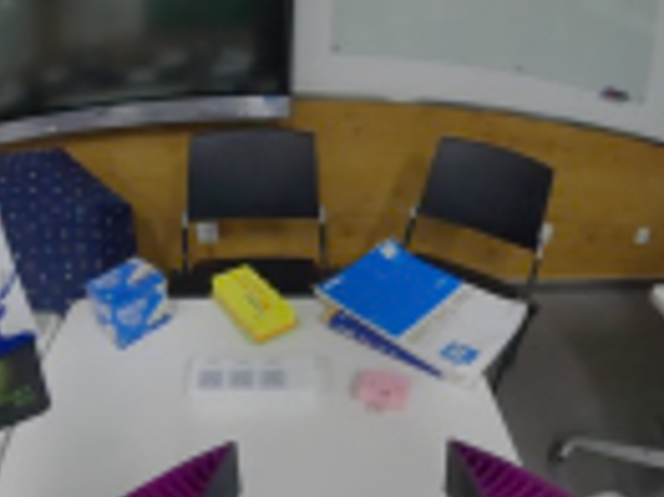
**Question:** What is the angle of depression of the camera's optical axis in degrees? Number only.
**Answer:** 30

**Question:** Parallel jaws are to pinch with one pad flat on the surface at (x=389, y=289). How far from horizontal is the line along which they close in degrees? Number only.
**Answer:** 86

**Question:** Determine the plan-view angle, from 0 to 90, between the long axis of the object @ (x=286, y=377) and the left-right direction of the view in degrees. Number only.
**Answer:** 4

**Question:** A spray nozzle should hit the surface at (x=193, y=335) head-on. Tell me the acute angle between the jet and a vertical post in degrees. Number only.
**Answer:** 0

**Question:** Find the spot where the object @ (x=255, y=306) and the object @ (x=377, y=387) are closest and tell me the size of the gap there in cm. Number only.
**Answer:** 13

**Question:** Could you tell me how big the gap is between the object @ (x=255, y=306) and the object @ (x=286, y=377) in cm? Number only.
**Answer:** 6

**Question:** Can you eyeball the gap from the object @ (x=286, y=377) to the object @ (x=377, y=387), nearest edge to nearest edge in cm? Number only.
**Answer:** 5

